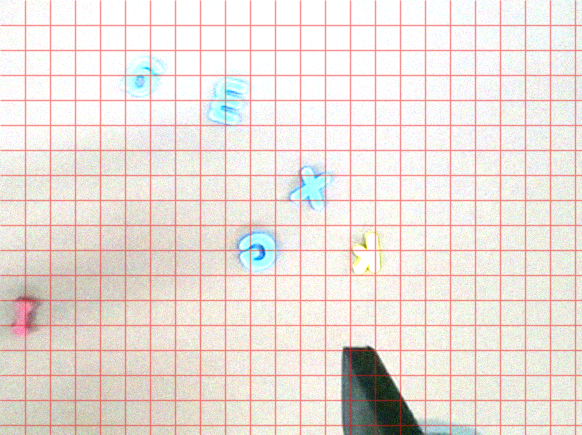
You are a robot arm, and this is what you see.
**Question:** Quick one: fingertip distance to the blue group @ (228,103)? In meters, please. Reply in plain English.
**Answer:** I estimate 0.389m.

